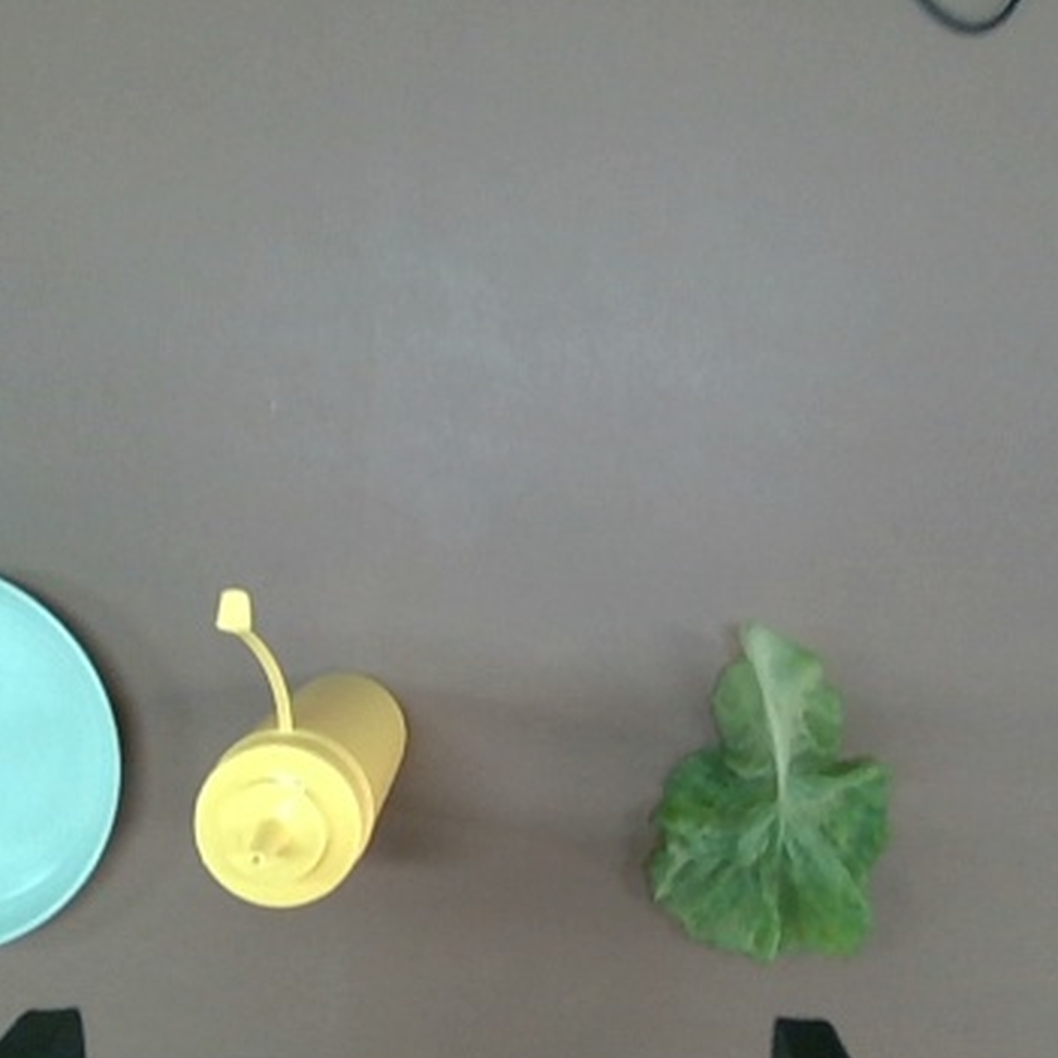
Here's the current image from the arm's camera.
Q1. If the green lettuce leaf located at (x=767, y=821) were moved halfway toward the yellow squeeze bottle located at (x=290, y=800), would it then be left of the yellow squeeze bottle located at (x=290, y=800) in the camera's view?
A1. No.

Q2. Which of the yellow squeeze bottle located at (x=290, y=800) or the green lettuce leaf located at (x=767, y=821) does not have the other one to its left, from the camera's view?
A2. The yellow squeeze bottle.

